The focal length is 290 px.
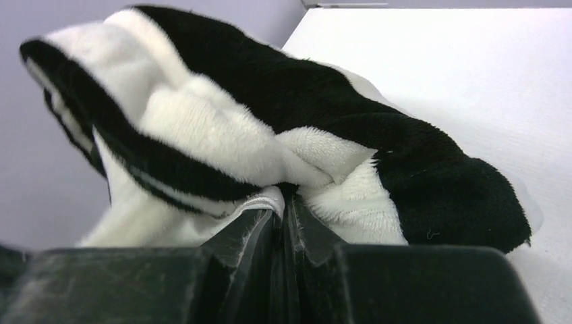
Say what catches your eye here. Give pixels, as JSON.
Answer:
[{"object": "pillowcase", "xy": [270, 108]}]

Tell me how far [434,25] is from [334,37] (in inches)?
7.13

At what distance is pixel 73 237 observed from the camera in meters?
0.535

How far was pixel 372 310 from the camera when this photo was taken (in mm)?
30

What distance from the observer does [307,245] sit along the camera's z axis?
7.8 cm

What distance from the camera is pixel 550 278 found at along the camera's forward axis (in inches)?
9.94

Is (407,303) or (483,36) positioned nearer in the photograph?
(407,303)

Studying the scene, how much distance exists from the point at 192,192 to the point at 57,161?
491mm

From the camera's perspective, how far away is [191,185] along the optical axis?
0.397ft

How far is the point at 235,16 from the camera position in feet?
1.916

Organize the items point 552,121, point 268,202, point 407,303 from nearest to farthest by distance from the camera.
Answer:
1. point 407,303
2. point 268,202
3. point 552,121

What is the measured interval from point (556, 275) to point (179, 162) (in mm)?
324

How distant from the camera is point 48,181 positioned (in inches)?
18.84

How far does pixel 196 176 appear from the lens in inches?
4.80

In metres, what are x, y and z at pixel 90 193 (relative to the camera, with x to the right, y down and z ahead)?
(-0.352, 0.058, 0.528)

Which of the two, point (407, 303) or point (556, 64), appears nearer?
point (407, 303)

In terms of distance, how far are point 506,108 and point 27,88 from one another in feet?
2.091

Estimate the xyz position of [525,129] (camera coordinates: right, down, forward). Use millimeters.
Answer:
(262, -35, 313)
